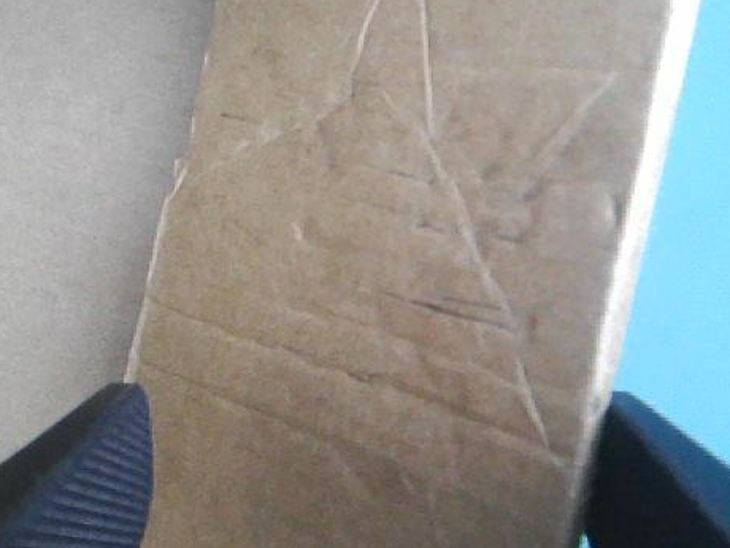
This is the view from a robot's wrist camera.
Operator: Out of point (118,231) and point (672,16), which is closer in?
Robot: Point (672,16)
Operator: How much larger is the depth of point (722,123) than that of point (522,172)? Give it in centimetres.
Robot: 10.9 centimetres
Operator: Could you tell me how far apart point (672,16) and point (210,418) really are? Give it in centimetres.
Robot: 9.9 centimetres
Operator: Please tell me the depth of point (454,413) as seen from the camera. Give it in centimetres.
Robot: 11.8 centimetres
Operator: camera to point (210,418) distance pls
Give it in centimetres.
Robot: 14.2 centimetres
